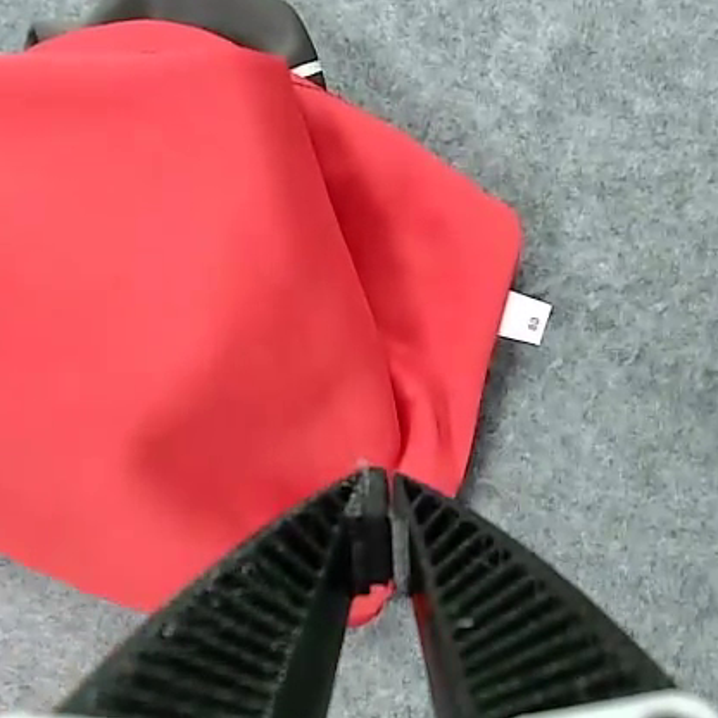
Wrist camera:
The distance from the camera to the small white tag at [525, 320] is 10 in.
